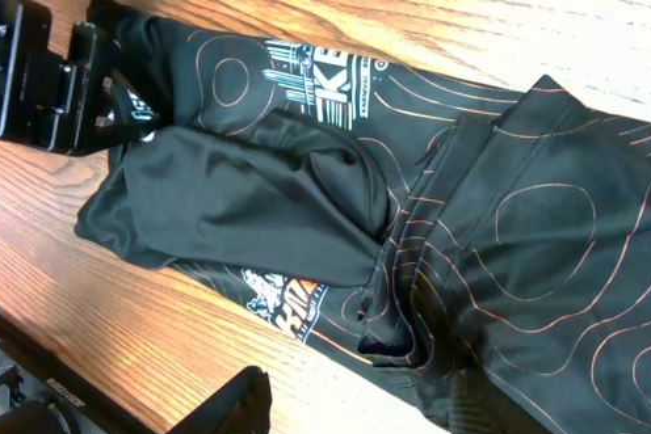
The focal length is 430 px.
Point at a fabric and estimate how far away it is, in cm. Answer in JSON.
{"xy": [509, 235], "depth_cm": 20.8}
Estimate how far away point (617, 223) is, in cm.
18.8
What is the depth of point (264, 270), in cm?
27.1
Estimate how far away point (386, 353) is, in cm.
23.4
